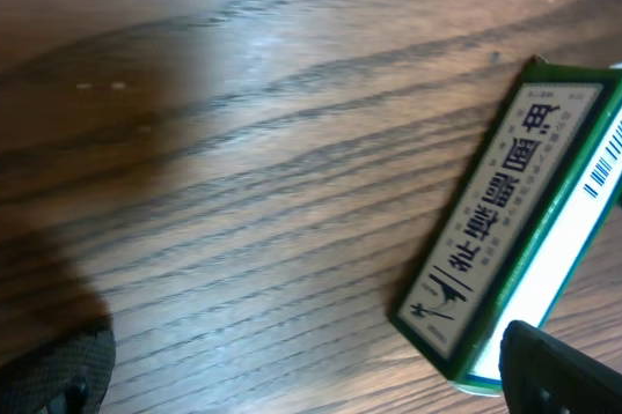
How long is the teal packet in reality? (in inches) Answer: 3.7
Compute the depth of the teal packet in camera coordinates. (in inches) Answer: 4.0
